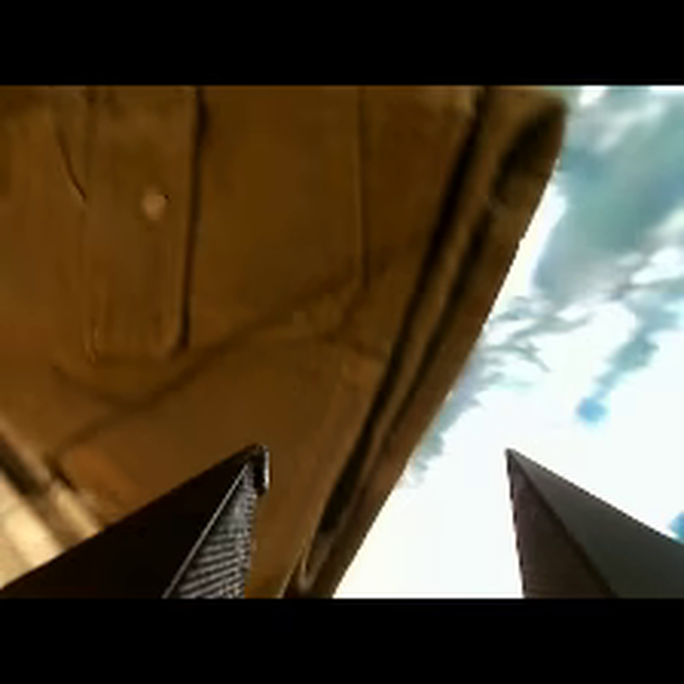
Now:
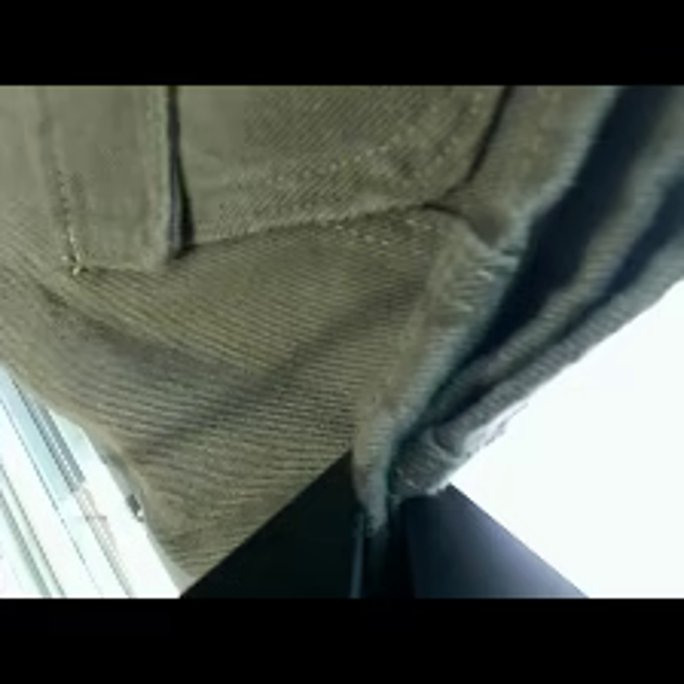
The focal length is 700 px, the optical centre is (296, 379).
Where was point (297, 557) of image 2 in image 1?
on the gripper
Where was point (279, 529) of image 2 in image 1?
on the gripper
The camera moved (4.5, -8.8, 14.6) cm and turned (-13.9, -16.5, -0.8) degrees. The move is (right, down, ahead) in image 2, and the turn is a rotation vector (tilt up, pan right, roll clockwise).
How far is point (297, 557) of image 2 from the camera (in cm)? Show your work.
Same point in image 1: it moves with the camera, so can't triangulate
Estimated depth ~ 10.9 cm
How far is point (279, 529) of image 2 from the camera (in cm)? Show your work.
Same point in image 1: it moves with the camera, so can't triangulate
Estimated depth ~ 11.8 cm
